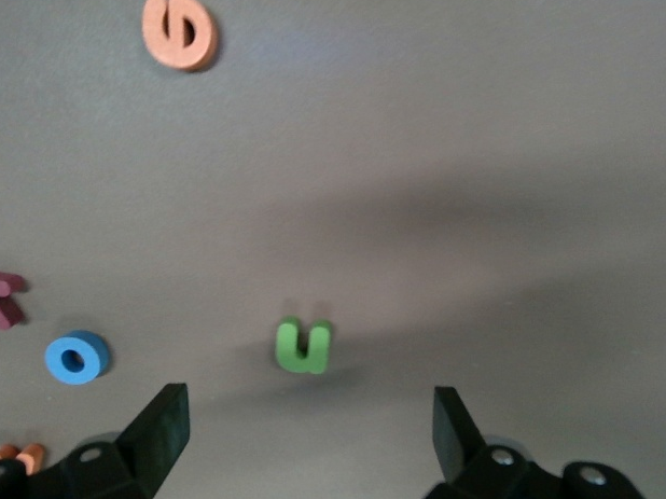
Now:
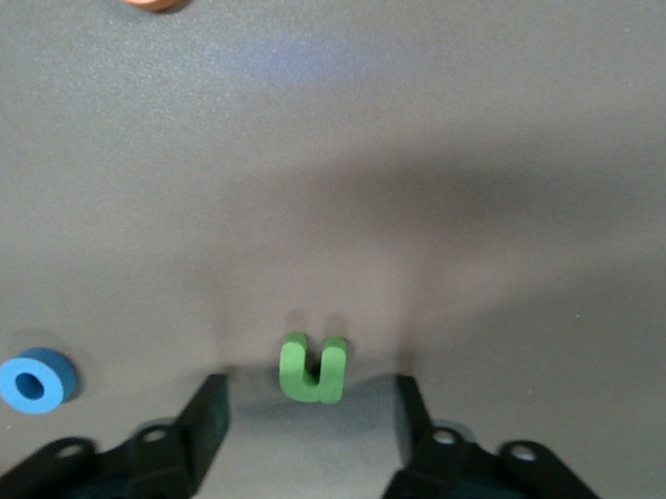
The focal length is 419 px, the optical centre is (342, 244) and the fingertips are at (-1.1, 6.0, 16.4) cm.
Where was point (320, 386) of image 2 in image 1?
[308, 359]
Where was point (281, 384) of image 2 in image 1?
[277, 357]
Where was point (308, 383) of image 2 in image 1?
[299, 356]
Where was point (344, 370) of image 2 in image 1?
[328, 346]
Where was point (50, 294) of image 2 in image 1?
[92, 286]
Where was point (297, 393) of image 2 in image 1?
[290, 365]
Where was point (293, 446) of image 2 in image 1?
[286, 411]
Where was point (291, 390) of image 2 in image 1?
[285, 363]
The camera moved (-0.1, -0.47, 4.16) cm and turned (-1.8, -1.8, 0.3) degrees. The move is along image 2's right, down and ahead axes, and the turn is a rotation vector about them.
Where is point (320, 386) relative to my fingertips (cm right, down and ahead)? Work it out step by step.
Same point in image 1: (308, 359)
Lens distortion: small
Corrected for the turn = (308, 359) rotated by (1.8, 1.8, -0.3) degrees = (322, 345)
Disparity in y = 345 - 386 = -41 px
Pixels from centre = 345 - 244 = 101 px
Depth = (focal length × move down - pixels from centre × move ahead) / disparity = (419 × (-0.47) - 101 × 4.16) / (-41) = (-196.93 - 420.16) / (-41) = -617.09 / (-41) = 15.1 cm
Right of the camera = (x - centre x) × depth / focal length = (320 - 342) × 15.1 / 419 = -0.8 cm
Down from the camera = (y - centre y) × depth / focal length = (386 - 244) × 15.1 / 419 = 5.1 cm
Offset = (right, down, depth) - fingertips = (-0.8, 5.1, 15.1) - (-1.1, 6.0, 16.4) = (0.3, -0.9, -1.3) cm
Between the fingers? maybe
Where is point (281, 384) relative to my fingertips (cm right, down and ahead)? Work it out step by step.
Same point in image 1: (277, 357)
Lens distortion: small
Corrected for the turn = (277, 357) rotated by (1.8, 1.8, -0.3) degrees = (291, 343)
Disparity in y = 343 - 384 = -41 px
Pixels from centre = 343 - 244 = 99 px
Depth = (focal length × move down - pixels from centre × move ahead) / disparity = (419 × (-0.47) - 99 × 4.16) / (-41) = (-196.93 - 411.84) / (-41) = -608.77 / (-41) = 14.8 cm
Right of the camera = (x - centre x) × depth / focal length = (281 - 342) × 14.8 / 419 = -2.2 cm
Down from the camera = (y - centre y) × depth / focal length = (384 - 244) × 14.8 / 419 = 4.9 cm
Offset = (right, down, depth) - fingertips = (-2.2, 4.9, 14.8) - (-1.1, 6.0, 16.4) = (-1.1, -1.1, -1.6) cm
Between the fingers? maybe
